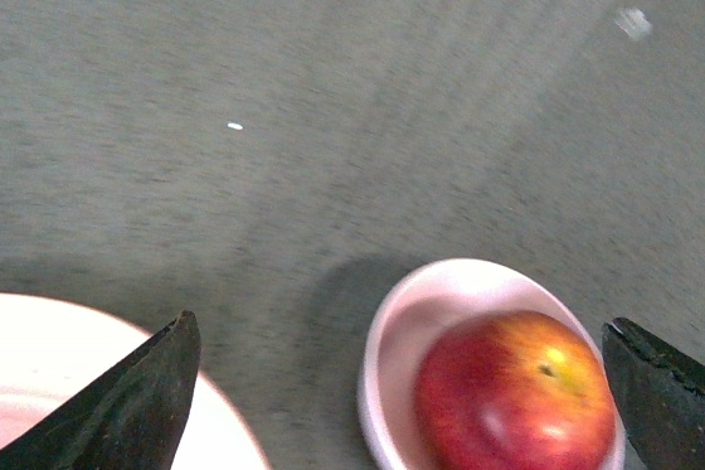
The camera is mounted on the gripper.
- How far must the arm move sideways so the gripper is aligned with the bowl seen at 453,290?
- The left/right gap between the gripper fingers and the bowl seen at 453,290 measures 42 millimeters right.
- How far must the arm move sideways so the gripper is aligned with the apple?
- The left/right gap between the gripper fingers and the apple measures 53 millimeters right.
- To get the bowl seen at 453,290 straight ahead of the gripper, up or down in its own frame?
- In the tool frame, the vertical direction toward the bowl seen at 453,290 is down.
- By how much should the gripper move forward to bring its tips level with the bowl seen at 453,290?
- The approach depth from the fingertips to the bowl seen at 453,290 is about 120 millimeters.
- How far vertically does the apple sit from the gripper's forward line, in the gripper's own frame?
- Aligning the fingers with the apple, as seen in the wrist camera, takes a vertical move of 83 millimeters down.
